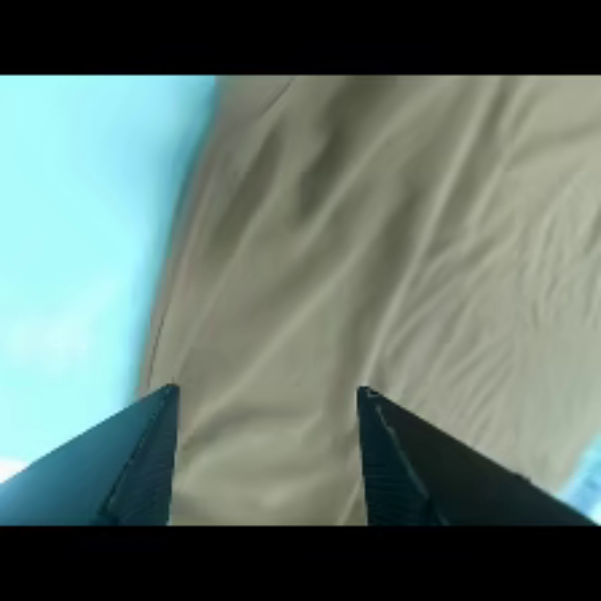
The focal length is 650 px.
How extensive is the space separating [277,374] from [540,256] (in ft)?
0.792

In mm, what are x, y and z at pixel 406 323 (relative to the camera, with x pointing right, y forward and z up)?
(75, 384, -7)

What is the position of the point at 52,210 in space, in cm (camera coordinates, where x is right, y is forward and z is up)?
(-7.6, 21.5, 3.4)

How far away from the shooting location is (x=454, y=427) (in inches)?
19.43

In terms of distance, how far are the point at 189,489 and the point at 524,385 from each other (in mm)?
337

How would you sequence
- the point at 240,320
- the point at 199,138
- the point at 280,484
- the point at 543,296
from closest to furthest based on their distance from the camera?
1. the point at 199,138
2. the point at 240,320
3. the point at 280,484
4. the point at 543,296

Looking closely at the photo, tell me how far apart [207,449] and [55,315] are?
0.117 metres

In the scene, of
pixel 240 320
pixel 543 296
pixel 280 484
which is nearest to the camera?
pixel 240 320

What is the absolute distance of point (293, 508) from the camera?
1.297ft

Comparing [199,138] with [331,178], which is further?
[331,178]

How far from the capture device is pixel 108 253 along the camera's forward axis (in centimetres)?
23.5

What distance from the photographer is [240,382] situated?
311mm

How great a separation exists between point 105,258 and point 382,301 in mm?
173

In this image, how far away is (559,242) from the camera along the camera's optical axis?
18.52 inches

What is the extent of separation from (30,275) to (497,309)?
0.334 m

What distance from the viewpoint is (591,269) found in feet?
1.738

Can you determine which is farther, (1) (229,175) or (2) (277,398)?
(2) (277,398)

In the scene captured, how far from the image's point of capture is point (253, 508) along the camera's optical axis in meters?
0.367

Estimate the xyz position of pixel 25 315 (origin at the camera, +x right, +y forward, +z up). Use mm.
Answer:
(-89, 225, -1)

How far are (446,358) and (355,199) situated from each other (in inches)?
6.64

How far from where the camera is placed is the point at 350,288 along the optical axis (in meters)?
0.336

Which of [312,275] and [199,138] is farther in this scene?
[312,275]

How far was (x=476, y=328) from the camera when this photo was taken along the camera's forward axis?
1.458ft
